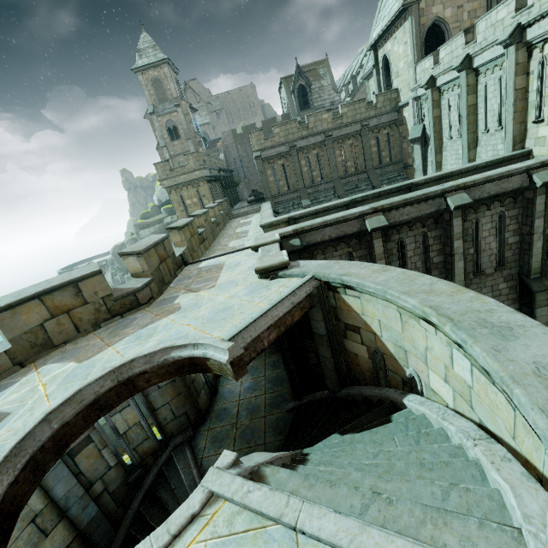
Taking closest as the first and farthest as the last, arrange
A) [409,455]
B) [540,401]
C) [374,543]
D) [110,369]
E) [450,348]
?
[374,543] → [540,401] → [409,455] → [450,348] → [110,369]

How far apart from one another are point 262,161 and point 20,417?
2380cm

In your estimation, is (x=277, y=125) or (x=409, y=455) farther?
(x=277, y=125)

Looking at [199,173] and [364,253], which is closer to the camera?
[364,253]

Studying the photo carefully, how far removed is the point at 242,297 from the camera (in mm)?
6445

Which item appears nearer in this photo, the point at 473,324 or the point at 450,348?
the point at 473,324

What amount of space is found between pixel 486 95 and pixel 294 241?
1453 cm

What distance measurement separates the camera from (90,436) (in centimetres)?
709

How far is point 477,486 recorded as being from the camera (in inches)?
94.3

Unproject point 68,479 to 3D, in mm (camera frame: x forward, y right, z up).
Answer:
(6602, -4941, -4941)

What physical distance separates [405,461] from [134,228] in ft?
144

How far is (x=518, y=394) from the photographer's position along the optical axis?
8.02 ft

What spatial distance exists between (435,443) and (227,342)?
128 inches

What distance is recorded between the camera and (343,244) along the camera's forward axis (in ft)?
37.9

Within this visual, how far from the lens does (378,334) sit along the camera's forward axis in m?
5.70

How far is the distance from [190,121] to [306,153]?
27930 millimetres

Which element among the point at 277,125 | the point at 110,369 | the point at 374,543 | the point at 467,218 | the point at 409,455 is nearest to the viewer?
the point at 374,543

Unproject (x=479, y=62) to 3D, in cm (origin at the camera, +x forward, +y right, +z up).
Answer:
(1461, 1098, 1130)

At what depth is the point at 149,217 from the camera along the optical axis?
50.5 meters

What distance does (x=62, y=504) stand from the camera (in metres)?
6.46

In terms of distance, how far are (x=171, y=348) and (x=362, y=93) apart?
6189 centimetres

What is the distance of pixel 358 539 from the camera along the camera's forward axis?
183 cm

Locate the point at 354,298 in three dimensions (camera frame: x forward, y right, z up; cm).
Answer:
(584, 172, -52)
